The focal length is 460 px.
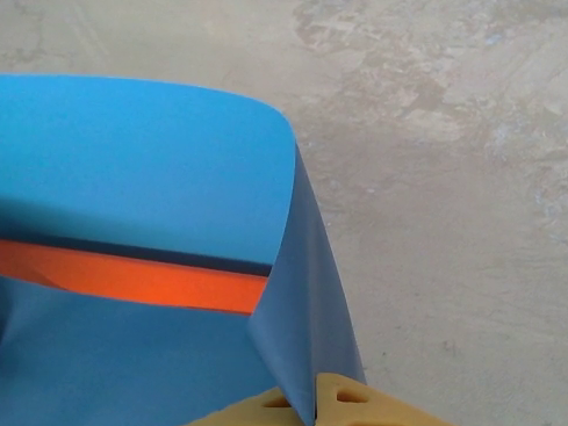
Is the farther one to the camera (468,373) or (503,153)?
(503,153)

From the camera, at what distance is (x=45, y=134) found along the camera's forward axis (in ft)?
0.380

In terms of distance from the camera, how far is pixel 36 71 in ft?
1.523

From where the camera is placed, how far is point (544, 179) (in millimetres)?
280

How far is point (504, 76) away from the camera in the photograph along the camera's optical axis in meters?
0.334

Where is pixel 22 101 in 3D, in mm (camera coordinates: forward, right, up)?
(108, -58, 25)

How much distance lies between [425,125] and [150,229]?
0.800ft

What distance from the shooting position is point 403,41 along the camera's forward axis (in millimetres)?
377

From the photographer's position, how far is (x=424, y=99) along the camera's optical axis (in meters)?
0.338

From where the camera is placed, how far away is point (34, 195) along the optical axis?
0.450 feet

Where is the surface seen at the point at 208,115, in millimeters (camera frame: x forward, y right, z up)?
(101, -16, 21)

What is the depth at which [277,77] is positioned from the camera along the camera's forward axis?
15.18 inches

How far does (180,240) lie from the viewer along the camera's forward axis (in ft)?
0.451

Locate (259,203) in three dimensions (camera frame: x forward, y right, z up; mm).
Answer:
(116, -6, 2)

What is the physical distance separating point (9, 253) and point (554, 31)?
38.9 centimetres

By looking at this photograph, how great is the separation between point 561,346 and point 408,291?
0.084 metres

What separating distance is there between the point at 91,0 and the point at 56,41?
0.066 m

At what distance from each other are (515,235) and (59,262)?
24.1 cm

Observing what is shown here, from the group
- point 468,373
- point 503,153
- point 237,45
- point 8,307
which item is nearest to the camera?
point 8,307

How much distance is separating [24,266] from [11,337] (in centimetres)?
2.1

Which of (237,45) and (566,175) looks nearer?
(566,175)

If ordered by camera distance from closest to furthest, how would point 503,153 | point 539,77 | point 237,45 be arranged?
point 503,153, point 539,77, point 237,45
